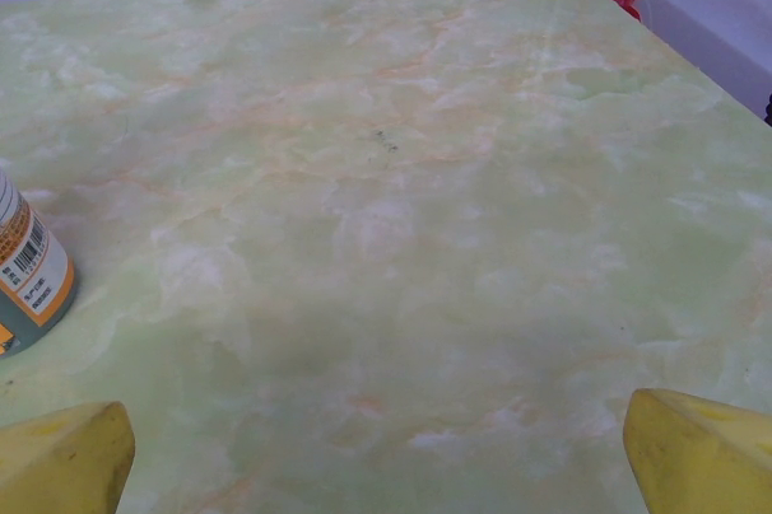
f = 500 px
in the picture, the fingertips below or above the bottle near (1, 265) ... Below.
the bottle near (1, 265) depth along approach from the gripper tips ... 66 millimetres.
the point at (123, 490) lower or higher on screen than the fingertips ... Lower.
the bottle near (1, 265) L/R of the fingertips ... Left.
